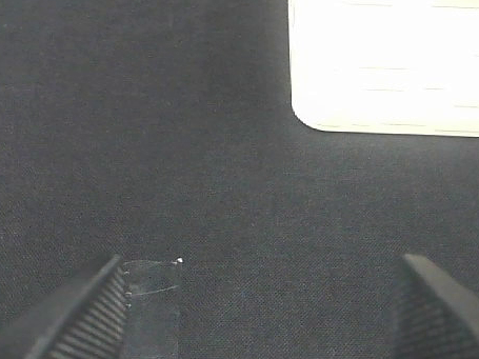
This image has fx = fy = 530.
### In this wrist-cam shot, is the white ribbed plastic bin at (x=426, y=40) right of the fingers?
Yes.

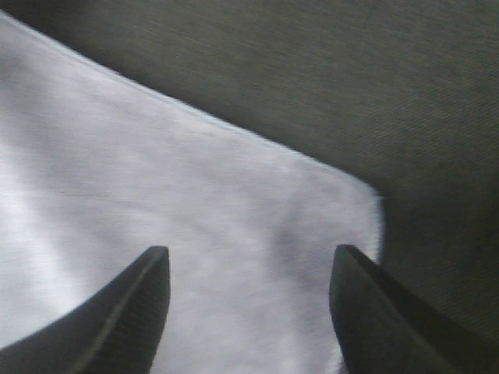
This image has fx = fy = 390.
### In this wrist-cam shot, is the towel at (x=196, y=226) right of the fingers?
No.

